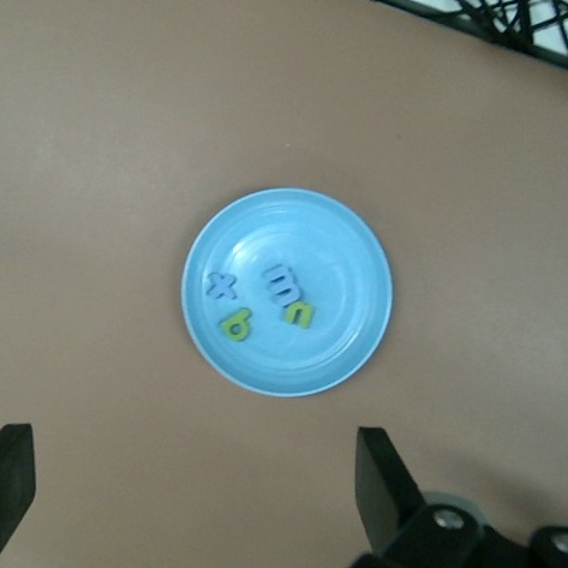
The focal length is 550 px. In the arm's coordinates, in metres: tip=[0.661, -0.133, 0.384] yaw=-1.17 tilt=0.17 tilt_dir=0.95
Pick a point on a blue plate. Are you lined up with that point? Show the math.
Blue plate: at (287, 291)
Going straight down, the gripper lands at: (255, 335)
Error right in the image ≈ 0.034 m
Error up in the image ≈ 0.043 m
Image right, in the arm's axes = (cos(yaw), sin(yaw)) = (cos(-1.17), sin(-1.17)) = (0.390, -0.921)
Image up, in the arm's axes = (-sin(yaw), cos(yaw)) = (0.921, 0.390)
Move = error right * image right + error up * image up = 0.034 * (0.390, -0.921) + 0.043 * (0.921, 0.390) = (0.053, -0.015) m
Goal = tip + move = (0.661, -0.133) + (0.053, -0.015) = (0.714, -0.148) m
Length of the move = sqrt(0.053^2 + (-0.015)^2) = 0.055 m
Lined up (within 0.02 m)? 0.055 >= 0.02, so no
